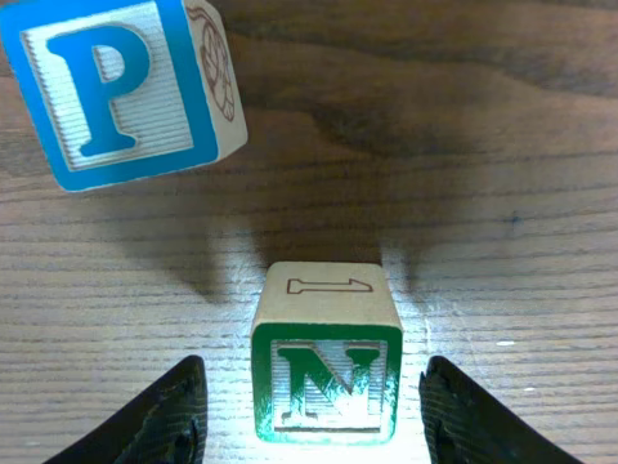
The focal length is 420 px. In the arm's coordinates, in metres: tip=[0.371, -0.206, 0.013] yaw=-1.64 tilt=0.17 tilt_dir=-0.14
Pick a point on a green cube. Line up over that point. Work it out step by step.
Green cube: at (326, 339)
Where the gripper would land: (306, 380)
Gap right in the image ≈ 0.004 m
Gap up in the image ≈ 0.016 m
Image right, in the arm's axes = (cos(yaw), sin(yaw)) = (cos(-1.64), sin(-1.64)) = (-0.069, -0.998)
Image up, in the arm's axes = (-sin(yaw), cos(yaw)) = (0.998, -0.069)
Move = gap right × image right + gap up × image up = 0.004 × (-0.069, -0.998) + 0.016 × (0.998, -0.069) = (0.016, -0.005) m
Goal = tip + move = (0.371, -0.206) + (0.016, -0.005) = (0.387, -0.211) m
Distance to move = √(0.016² + (-0.005)²) = 0.017 m
Lined up before moving (within 0.02 m)? 0.017 < 0.02, so yes
